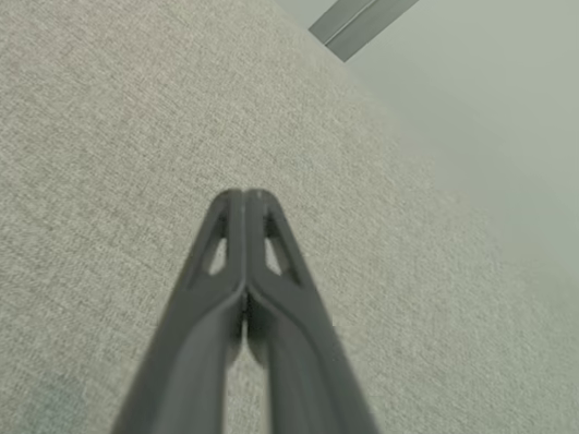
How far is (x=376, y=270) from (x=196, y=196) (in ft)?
0.366

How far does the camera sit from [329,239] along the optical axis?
0.268 metres

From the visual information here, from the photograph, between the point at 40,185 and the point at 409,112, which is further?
the point at 409,112

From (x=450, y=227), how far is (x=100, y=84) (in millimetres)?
259

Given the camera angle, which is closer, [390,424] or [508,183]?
[390,424]

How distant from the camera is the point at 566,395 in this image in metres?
0.372

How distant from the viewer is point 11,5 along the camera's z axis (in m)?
0.197

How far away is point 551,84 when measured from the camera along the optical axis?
2.432ft

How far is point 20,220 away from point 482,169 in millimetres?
786

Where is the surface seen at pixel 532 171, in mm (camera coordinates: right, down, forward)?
(365, -71, 837)

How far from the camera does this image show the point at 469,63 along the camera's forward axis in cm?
73.4

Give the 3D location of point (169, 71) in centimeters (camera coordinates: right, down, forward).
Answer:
(-5.6, -7.0, 24.5)

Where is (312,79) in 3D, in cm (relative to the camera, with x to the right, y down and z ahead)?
(1.6, -9.3, 35.3)

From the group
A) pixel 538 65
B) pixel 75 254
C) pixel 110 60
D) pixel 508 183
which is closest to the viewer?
pixel 75 254

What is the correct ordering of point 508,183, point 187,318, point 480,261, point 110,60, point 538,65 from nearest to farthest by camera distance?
point 187,318 → point 110,60 → point 480,261 → point 538,65 → point 508,183

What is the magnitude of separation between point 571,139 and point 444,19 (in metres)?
0.264

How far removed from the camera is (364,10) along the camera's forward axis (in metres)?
0.701

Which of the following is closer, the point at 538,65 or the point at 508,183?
the point at 538,65

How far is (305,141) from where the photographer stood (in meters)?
0.300

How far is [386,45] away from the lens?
729 millimetres

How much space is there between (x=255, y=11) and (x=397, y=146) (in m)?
0.141

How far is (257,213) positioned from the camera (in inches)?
3.59

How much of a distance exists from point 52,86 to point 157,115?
47 millimetres
